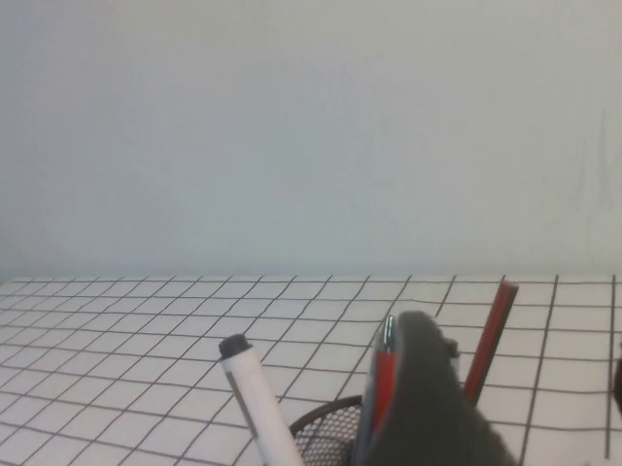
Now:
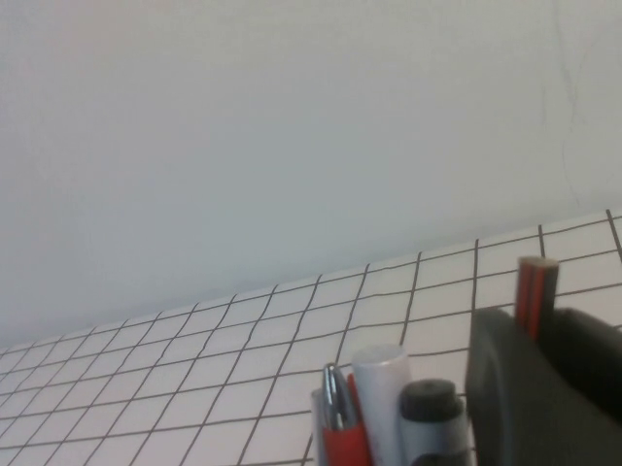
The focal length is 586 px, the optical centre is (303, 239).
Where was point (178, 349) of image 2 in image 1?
[242, 307]
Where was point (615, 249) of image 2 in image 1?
[610, 306]
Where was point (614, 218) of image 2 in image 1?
[616, 283]
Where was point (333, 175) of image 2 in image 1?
[399, 197]
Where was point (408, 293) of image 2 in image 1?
[438, 304]
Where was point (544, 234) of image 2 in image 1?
[559, 283]
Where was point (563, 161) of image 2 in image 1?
[586, 228]
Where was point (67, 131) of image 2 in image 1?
[196, 116]
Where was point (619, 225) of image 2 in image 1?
[618, 289]
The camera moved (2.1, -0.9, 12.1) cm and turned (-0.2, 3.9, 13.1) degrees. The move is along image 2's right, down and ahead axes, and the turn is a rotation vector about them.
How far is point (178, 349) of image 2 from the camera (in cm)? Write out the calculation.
Same point in image 1: (242, 307)
Lens distortion: small
Corrected for the turn = (242, 307) rotated by (0.2, -3.9, -13.1) degrees = (219, 322)
Parallax in x = 219 - 178 = 41 px
Pixels from centre = 219 - 303 = -84 px
Depth = (focal length × move right - pixels from centre × move ahead) / parallax = (586 × 2.1 - (-84) × 12.1) / 41 = (1230.6 - (-1016.4)) / 41 = 2247 / 41 = 54.8 cm
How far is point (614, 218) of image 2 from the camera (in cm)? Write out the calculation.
Same point in image 1: (616, 283)
Lens distortion: small
Corrected for the turn = (616, 283) rotated by (0.2, -3.9, -13.1) degrees = (568, 214)
Parallax in x = 568 - 614 = -46 px
Pixels from centre = 568 - 303 = 265 px
Depth = (focal length × move right - pixels from centre × move ahead) / parallax = (586 × 2.1 - 265 × 12.1) / (-46) = (1230.6 - 3206.5) / (-46) = -1975.9 / (-46) = 43.0 cm
